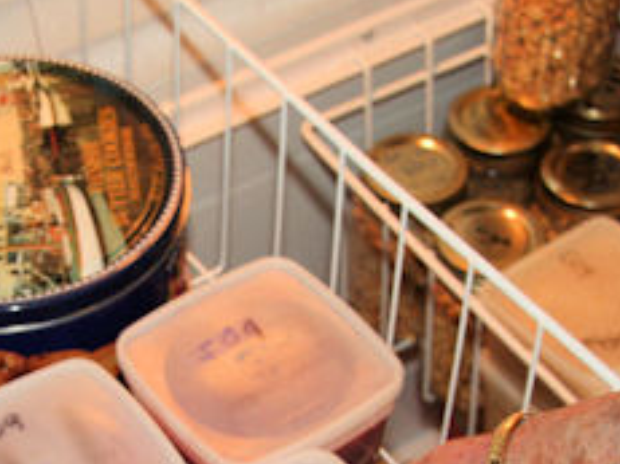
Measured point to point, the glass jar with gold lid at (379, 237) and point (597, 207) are 14 cm apart.
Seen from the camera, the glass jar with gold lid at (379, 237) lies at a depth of 134 cm.
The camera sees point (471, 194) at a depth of 134 cm.
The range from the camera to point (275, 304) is 114 cm.
